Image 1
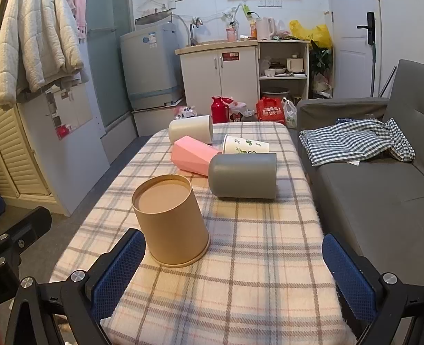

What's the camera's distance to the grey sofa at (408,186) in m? around 0.524 meters
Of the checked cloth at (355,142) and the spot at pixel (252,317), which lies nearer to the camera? the spot at pixel (252,317)
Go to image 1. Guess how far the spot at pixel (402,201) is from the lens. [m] around 0.481 meters
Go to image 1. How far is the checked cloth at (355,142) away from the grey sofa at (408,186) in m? around 0.305 meters
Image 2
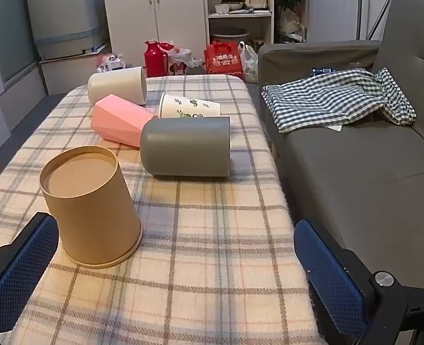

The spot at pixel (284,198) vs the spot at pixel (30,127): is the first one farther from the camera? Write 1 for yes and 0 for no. 0
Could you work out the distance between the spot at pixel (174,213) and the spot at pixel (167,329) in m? around 0.129 meters
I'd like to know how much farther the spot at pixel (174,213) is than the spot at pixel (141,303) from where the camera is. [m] around 0.082 meters
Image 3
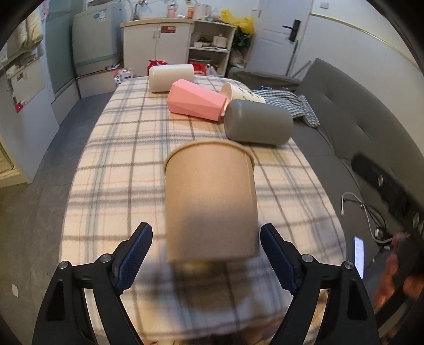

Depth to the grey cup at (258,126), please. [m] around 0.225 meters
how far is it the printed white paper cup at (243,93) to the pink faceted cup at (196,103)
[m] around 0.091 meters
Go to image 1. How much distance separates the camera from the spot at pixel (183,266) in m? around 0.245 meters
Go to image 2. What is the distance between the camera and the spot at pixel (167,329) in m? around 0.201 meters
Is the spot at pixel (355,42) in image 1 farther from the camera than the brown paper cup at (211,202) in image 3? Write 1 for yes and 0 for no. 1
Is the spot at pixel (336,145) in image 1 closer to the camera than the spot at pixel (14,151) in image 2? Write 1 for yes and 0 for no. 1
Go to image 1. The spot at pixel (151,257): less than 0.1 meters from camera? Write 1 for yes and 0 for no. 0
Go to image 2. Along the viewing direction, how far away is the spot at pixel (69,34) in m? around 1.593 meters
